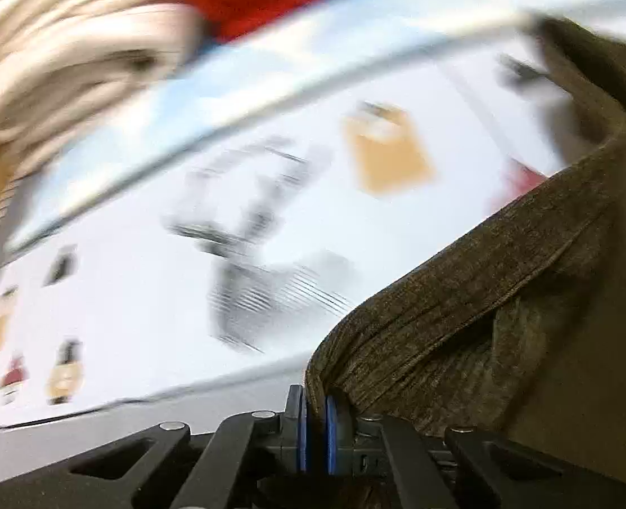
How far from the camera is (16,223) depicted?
709 millimetres

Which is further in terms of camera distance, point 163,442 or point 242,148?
point 242,148

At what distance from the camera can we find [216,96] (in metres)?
0.577

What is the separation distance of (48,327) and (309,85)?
44.9cm

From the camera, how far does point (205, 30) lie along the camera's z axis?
0.691 m

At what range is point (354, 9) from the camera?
582 mm

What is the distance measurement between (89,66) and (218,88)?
308mm

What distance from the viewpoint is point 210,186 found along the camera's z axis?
456 mm

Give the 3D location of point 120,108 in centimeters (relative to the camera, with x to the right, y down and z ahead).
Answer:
(-36.8, -28.8, 71.5)

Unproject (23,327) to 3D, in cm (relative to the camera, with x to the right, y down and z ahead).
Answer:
(-41.2, 9.3, 48.7)

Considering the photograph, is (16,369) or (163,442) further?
(16,369)

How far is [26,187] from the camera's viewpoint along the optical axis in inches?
31.33

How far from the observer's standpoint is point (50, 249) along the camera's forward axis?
0.571 metres

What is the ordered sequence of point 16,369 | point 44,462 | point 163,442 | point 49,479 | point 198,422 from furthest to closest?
point 16,369 > point 44,462 > point 198,422 > point 163,442 > point 49,479

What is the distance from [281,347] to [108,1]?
0.711 meters

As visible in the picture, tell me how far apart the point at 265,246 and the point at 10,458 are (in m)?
0.400

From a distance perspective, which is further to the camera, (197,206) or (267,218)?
(197,206)

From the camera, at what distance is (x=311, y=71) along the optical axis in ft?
1.662

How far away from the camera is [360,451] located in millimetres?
94

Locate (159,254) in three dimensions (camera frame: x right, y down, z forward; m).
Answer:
(-0.164, -0.002, 0.429)

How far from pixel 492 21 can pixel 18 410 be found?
75.8 cm

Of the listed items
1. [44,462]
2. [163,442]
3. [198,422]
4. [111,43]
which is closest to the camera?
[163,442]

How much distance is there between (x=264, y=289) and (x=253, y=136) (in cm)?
21.8
